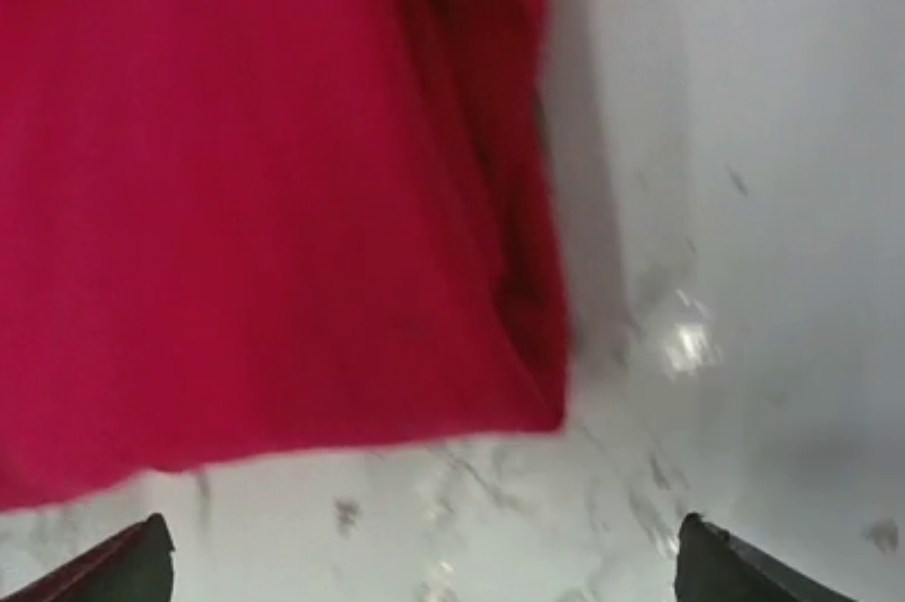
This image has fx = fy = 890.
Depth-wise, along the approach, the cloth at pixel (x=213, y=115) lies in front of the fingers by 67 mm.
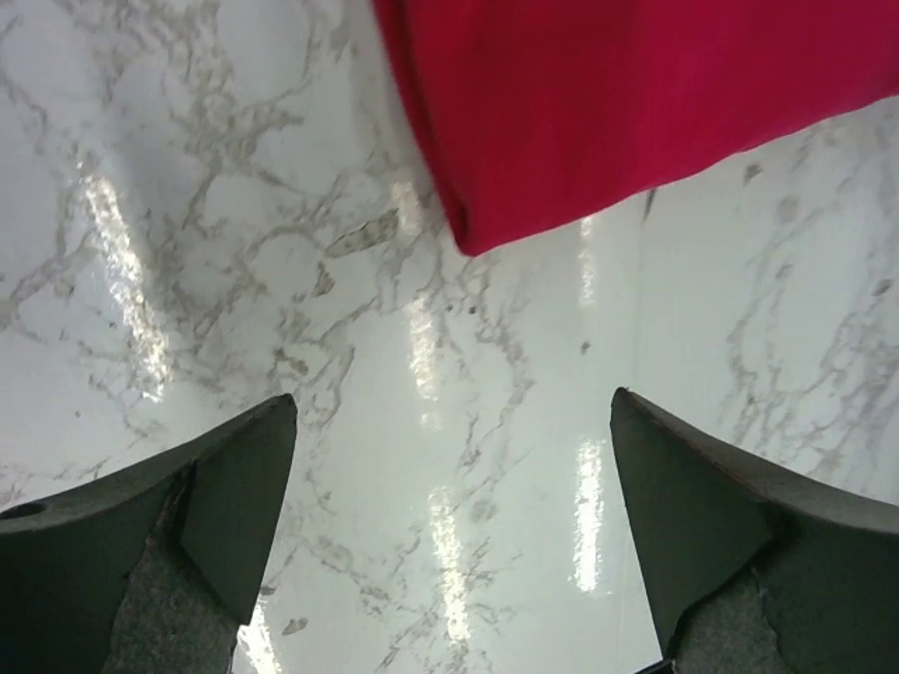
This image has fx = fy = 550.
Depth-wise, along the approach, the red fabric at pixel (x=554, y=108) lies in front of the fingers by 76 mm.
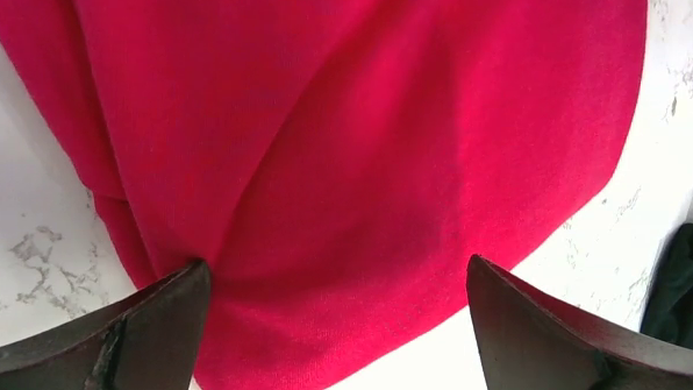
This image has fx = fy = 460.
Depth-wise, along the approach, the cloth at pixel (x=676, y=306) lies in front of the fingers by 108 mm.
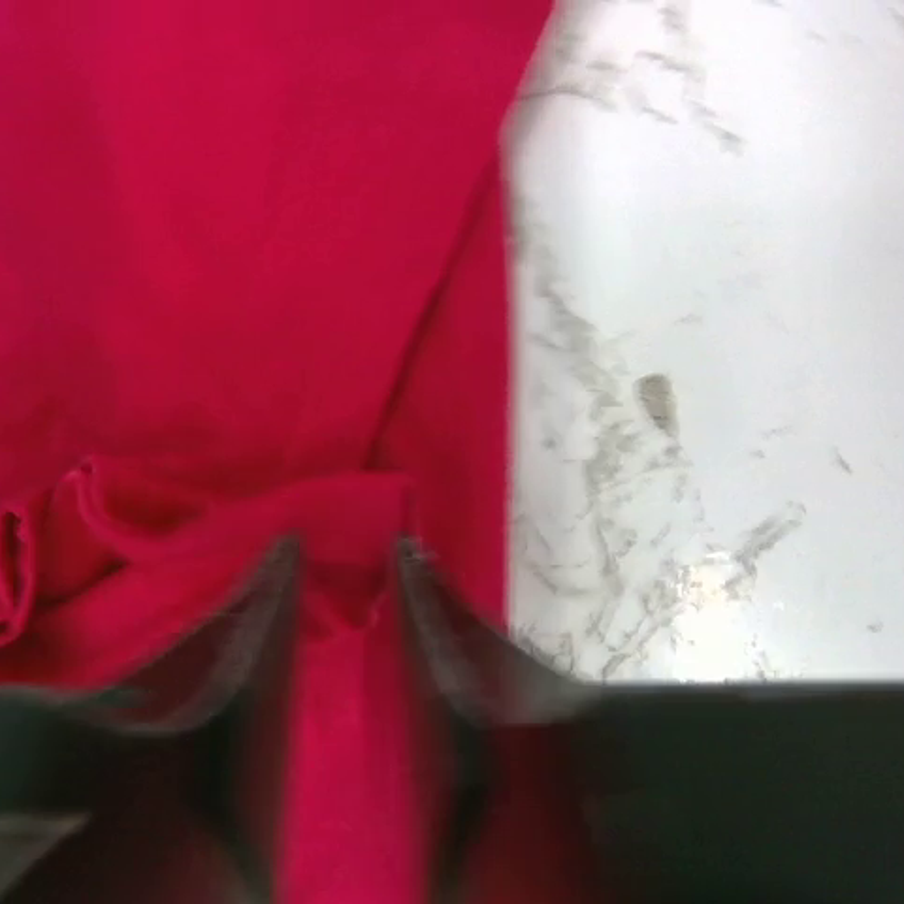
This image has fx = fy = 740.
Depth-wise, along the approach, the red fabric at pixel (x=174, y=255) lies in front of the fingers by 88 mm.
